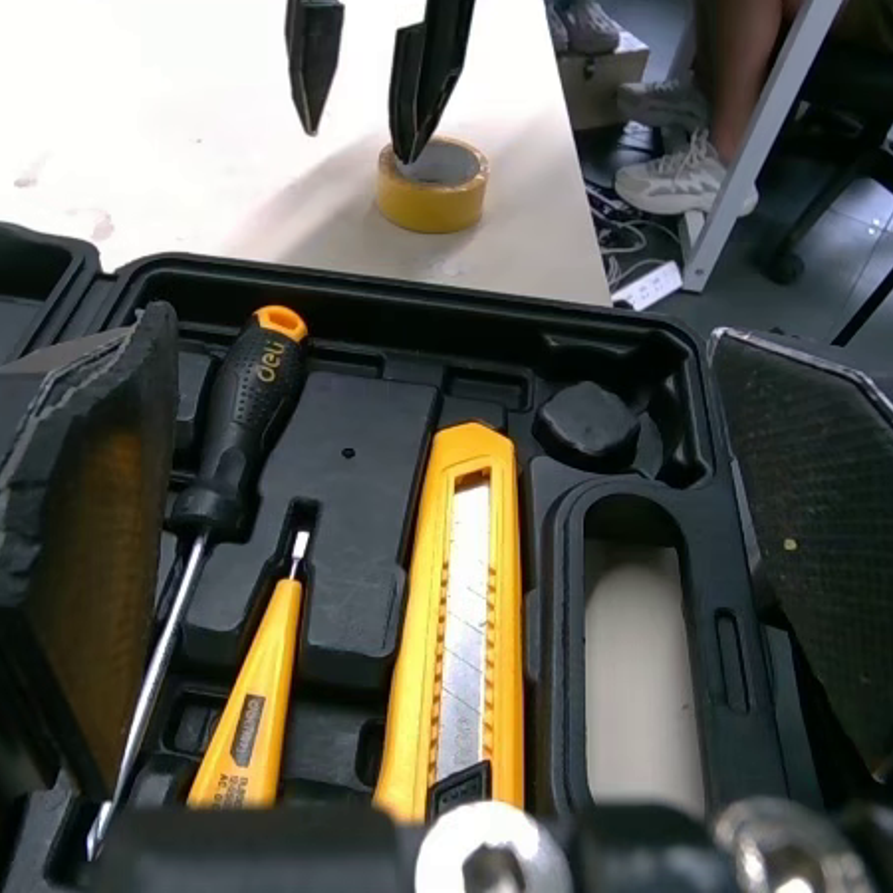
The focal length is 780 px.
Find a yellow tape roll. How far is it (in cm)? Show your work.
Location: (431, 197)
Edge pixels: (378, 186), (485, 186)
Size in the image = 485 - 378 = 107 px
Physical size ≈ 4.5 cm
Depth = focal length × physical size / size in the image = 780 × 4.5 / 107 = 32.8 cm
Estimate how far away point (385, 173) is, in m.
0.329
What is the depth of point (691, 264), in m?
1.398
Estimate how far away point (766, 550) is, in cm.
8.8
